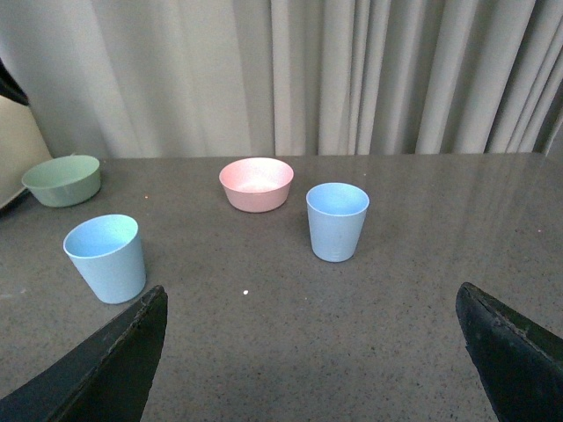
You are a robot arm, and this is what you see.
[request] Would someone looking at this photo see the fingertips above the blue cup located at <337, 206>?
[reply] no
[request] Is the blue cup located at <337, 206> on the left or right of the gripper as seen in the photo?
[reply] right
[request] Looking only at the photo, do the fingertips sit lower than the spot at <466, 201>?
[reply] yes
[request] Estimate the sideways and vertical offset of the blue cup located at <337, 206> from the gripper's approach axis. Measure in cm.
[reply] right by 6.6, down by 15.9
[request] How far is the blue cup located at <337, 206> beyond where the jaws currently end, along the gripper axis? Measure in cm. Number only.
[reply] 34.4
